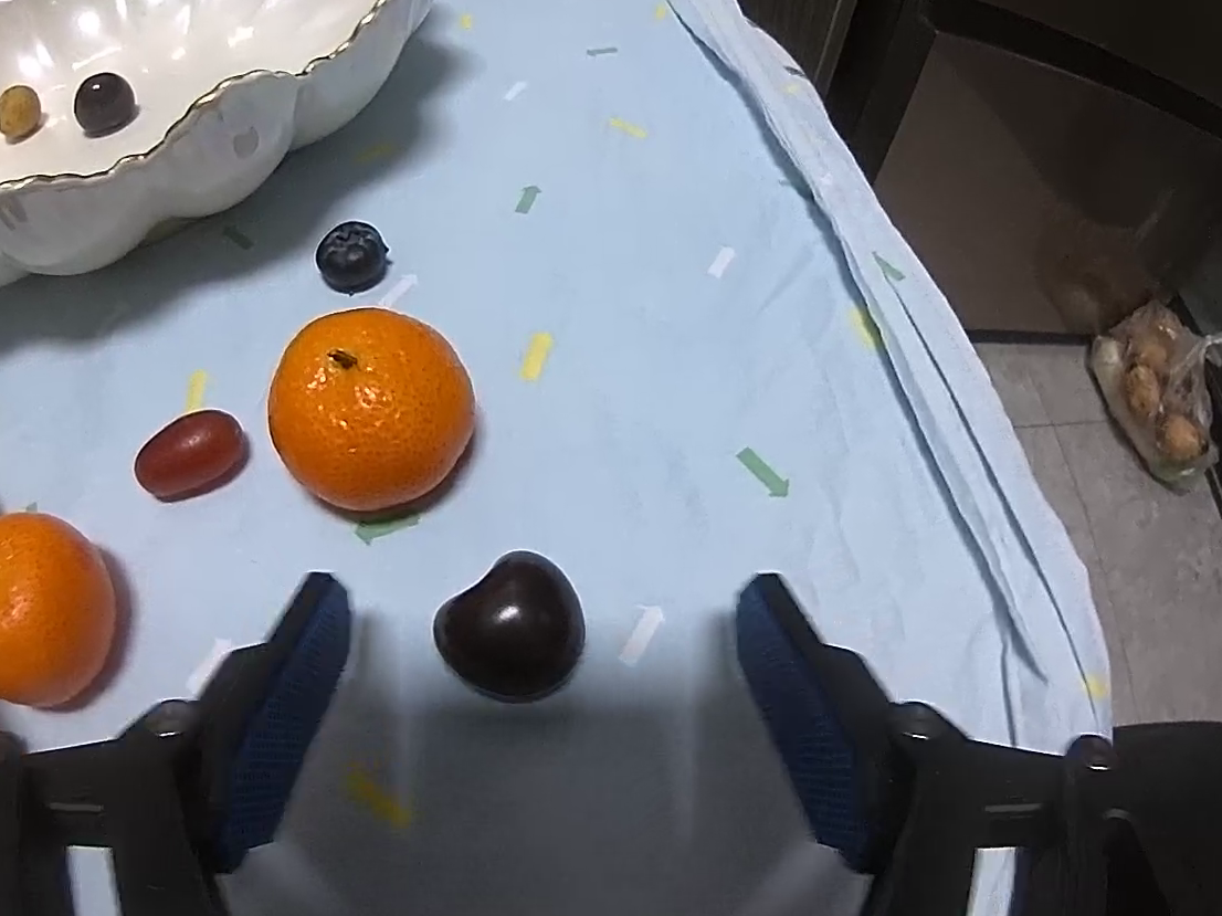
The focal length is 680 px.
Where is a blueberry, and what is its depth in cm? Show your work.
Position in the image: (351, 258)
Edge pixels: (321, 274), (384, 240)
Size in pixels = √((384 - 321)² + (274 - 240)²) = 72 px
Actual size ≈ 2.1 cm
Depth = focal length × actual size / size in pixels = 680 × 2.1 / 72 = 19.8 cm
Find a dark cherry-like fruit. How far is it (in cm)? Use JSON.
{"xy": [512, 625], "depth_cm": 12.0}
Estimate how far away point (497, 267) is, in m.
0.197
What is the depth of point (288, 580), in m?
0.143
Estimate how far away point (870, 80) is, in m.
0.556
